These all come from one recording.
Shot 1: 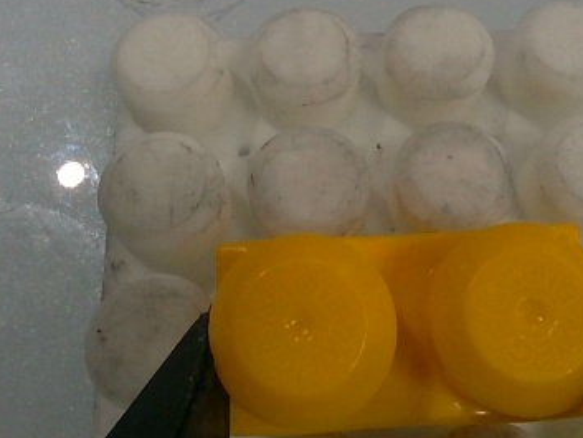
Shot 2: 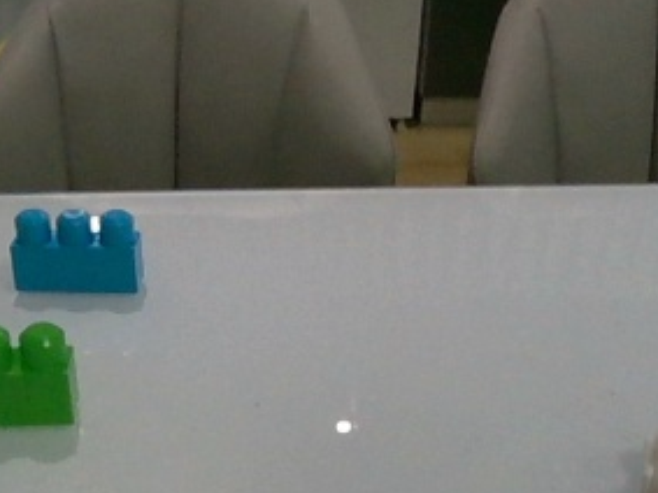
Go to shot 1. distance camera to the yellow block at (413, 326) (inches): 4
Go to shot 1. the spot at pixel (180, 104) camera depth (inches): 6
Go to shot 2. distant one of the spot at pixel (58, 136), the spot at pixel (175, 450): spot at pixel (58, 136)
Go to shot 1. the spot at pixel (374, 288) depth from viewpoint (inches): 3
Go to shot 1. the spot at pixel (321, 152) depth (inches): 5
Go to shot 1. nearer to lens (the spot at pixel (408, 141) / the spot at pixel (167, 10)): spot at pixel (408, 141)
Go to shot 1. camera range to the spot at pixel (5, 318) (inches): 6
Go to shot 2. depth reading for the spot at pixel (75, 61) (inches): 40
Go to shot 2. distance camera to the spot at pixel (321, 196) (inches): 35
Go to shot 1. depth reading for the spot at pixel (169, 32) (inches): 6
